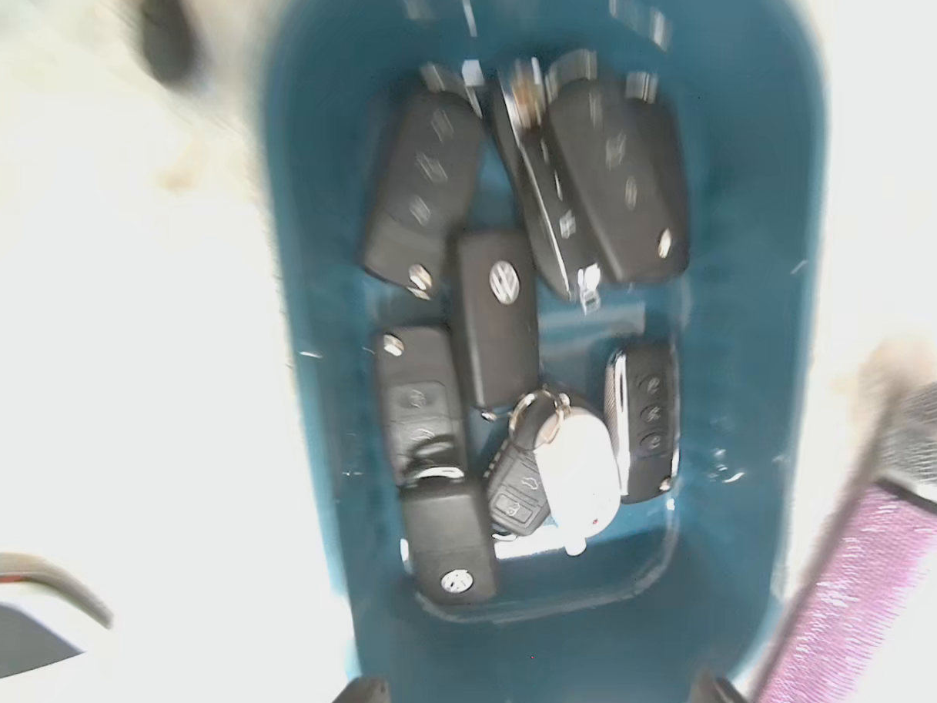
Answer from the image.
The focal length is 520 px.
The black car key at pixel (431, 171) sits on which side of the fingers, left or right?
left
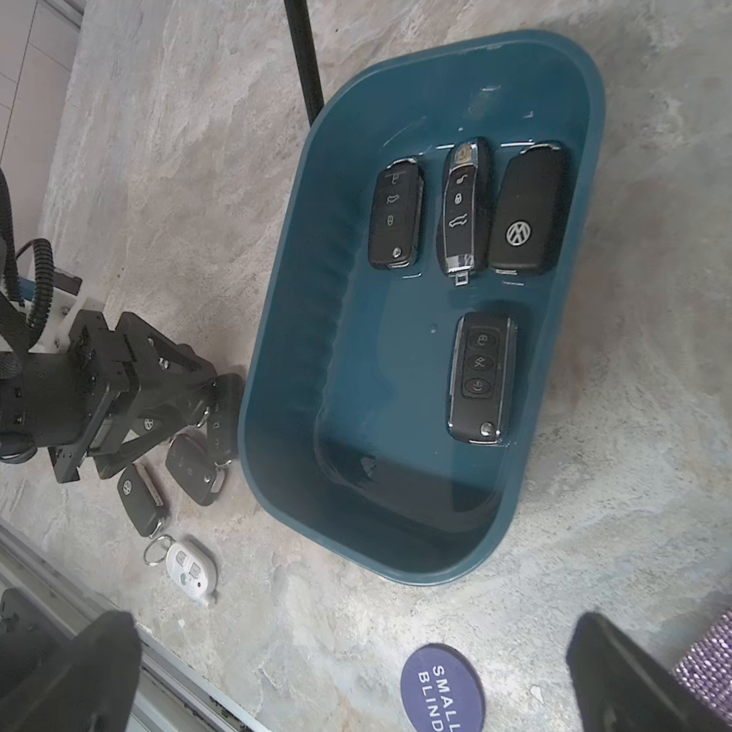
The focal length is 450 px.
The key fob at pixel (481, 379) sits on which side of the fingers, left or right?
right
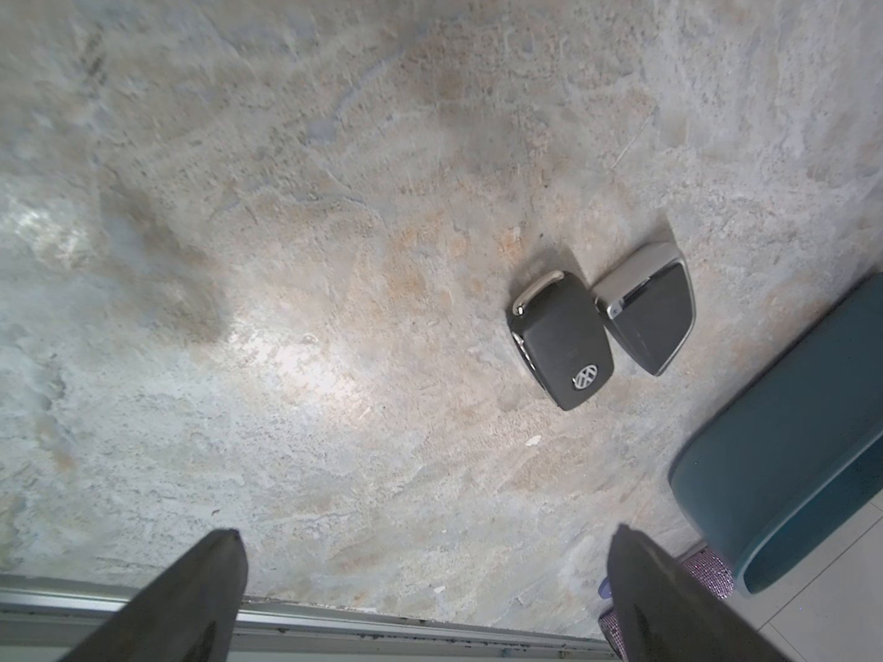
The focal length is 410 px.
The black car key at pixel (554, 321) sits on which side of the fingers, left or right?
right
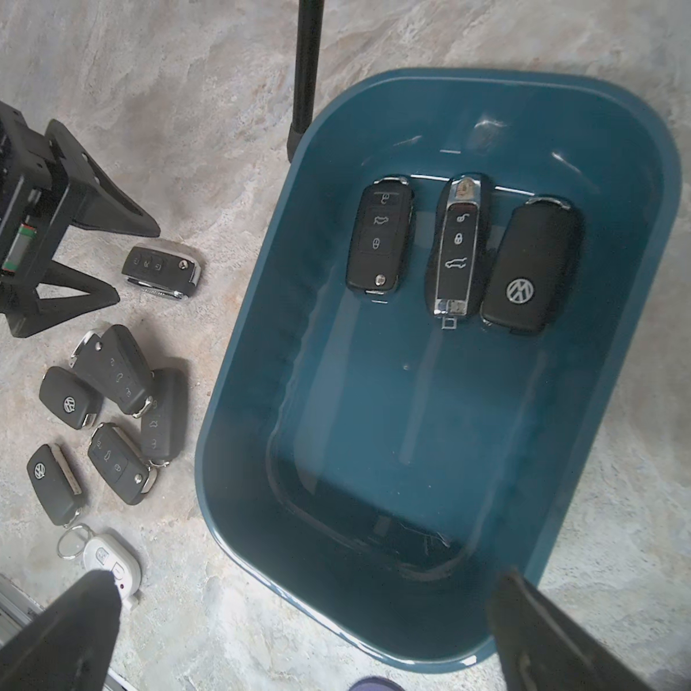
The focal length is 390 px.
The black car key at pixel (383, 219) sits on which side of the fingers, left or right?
right
